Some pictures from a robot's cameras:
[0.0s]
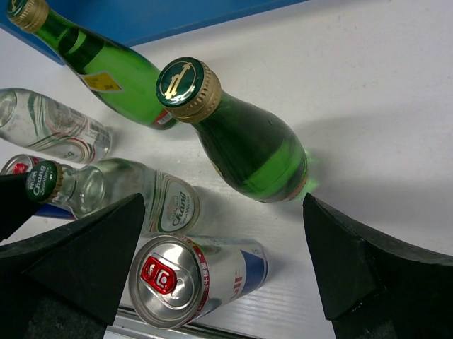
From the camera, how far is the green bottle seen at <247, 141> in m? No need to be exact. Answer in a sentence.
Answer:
The distance from the camera to the green bottle seen at <247, 141> is 0.16 m.
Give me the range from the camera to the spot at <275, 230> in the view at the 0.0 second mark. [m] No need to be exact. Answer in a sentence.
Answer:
From the lens, the spot at <275, 230> in the view at the 0.0 second mark is about 0.27 m away.
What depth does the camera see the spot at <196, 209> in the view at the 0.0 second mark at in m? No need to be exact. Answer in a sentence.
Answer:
Along the camera's viewing axis, the spot at <196, 209> in the view at the 0.0 second mark is 0.29 m out.
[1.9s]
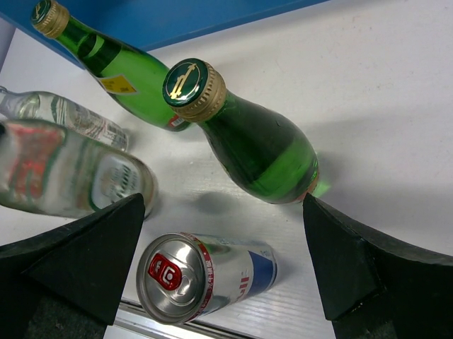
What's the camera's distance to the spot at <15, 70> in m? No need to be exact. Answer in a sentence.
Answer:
Measured from the camera, the spot at <15, 70> is 0.65 m away.
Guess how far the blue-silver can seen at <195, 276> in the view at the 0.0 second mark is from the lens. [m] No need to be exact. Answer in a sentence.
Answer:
By my estimate, the blue-silver can seen at <195, 276> in the view at the 0.0 second mark is 0.16 m from the camera.
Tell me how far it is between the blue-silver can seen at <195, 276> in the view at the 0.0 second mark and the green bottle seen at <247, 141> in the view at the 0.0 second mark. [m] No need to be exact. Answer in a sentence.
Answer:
Measured in 3D, the distance from the blue-silver can seen at <195, 276> in the view at the 0.0 second mark to the green bottle seen at <247, 141> in the view at the 0.0 second mark is 0.08 m.
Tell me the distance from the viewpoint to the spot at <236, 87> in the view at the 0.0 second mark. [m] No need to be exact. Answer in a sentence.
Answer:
The spot at <236, 87> in the view at the 0.0 second mark appears at a camera distance of 0.33 m.
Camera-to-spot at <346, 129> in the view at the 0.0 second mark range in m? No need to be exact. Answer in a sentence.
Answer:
The photo places the spot at <346, 129> in the view at the 0.0 second mark at a depth of 0.27 m.
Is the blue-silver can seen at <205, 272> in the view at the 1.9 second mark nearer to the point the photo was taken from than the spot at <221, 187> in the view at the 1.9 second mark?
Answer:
Yes
